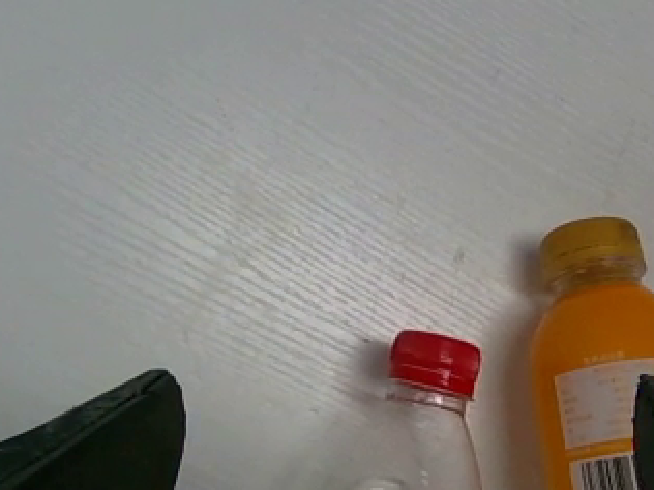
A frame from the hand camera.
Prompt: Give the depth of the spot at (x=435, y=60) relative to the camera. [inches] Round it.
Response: Around 13 in.

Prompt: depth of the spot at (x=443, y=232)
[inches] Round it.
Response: Around 13 in.

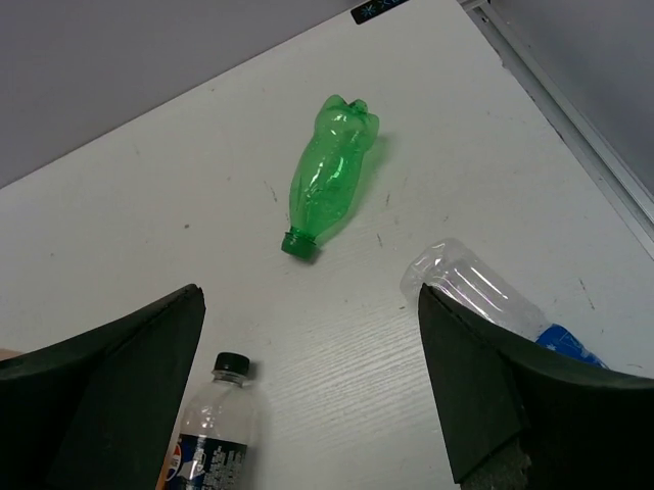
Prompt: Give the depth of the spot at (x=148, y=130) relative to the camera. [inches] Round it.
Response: Around 22 in.

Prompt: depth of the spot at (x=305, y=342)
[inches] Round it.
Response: Around 14 in.

